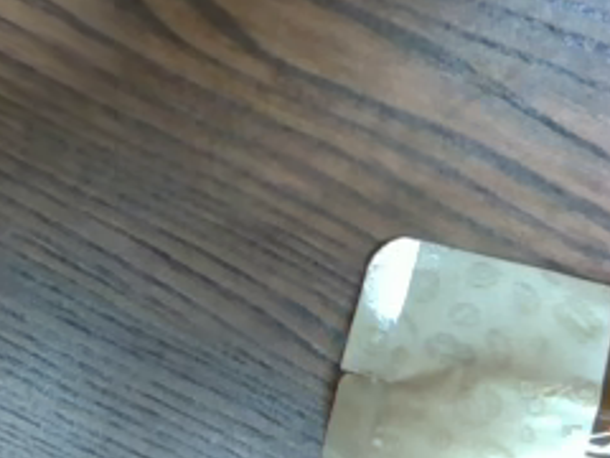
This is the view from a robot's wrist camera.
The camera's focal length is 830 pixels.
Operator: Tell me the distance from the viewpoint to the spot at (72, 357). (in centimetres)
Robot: ~16.9 centimetres
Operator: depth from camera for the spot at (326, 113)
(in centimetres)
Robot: ~15.7 centimetres
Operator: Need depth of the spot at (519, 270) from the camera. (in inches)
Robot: ~6.5 inches
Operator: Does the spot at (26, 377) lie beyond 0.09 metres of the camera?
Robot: yep
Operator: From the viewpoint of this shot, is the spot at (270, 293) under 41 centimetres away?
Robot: yep
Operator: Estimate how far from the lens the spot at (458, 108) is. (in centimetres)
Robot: ~15.7 centimetres
